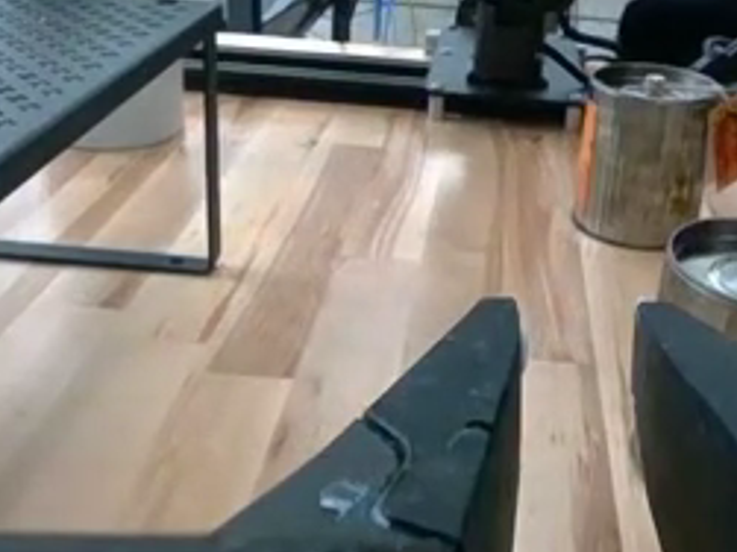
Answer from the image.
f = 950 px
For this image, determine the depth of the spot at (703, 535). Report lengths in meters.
Around 0.080 m.
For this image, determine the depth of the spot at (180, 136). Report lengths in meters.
Around 0.697 m.
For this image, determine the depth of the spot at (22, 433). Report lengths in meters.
Around 0.410 m.
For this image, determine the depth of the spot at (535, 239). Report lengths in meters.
Around 0.568 m.
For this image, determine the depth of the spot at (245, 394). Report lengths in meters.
Around 0.431 m.
